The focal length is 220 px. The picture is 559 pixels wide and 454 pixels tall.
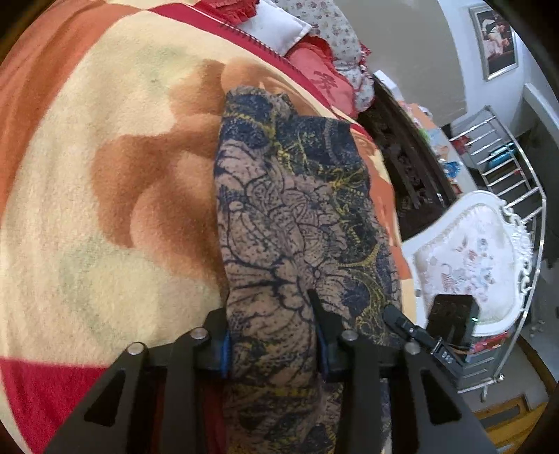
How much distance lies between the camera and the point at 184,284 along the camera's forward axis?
3.55 inches

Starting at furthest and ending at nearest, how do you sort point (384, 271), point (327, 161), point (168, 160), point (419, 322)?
1. point (419, 322)
2. point (384, 271)
3. point (327, 161)
4. point (168, 160)

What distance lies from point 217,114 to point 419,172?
3.588ft

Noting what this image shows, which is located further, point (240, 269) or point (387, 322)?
point (387, 322)

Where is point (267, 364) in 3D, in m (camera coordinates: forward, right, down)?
(0.078, -0.001, 0.052)

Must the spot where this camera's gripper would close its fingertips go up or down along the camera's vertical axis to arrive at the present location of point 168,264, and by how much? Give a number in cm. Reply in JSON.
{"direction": "up", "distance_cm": 2.3}

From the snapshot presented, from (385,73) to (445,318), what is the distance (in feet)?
5.036

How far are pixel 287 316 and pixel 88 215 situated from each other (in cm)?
9.7

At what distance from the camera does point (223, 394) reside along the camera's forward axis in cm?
7.8

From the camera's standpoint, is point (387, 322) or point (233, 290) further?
point (387, 322)

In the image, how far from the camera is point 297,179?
5.59 inches

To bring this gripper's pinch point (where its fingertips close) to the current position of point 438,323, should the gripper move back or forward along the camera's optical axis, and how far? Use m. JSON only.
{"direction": "forward", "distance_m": 0.073}

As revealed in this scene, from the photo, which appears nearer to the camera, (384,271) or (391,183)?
(384,271)

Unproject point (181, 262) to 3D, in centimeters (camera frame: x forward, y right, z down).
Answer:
(9.2, -4.1, 1.1)

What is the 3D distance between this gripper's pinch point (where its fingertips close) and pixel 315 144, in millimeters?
110

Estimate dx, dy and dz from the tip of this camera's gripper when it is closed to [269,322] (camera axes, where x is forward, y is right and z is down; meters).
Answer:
(-0.046, 0.000, 0.000)

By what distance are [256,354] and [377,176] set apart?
47.4 centimetres

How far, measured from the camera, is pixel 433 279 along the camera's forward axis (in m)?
0.556

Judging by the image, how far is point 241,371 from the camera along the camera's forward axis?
7.7 cm

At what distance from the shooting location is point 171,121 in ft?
0.325

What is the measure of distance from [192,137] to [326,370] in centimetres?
13.2

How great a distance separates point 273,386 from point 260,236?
0.226 feet

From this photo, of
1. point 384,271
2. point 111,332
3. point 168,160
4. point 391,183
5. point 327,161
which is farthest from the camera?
point 391,183

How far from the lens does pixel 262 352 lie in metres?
0.080

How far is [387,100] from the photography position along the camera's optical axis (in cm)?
93.4

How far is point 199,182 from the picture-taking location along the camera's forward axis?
0.106 m

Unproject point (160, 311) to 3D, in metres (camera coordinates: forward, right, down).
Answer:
(0.080, -0.047, 0.031)
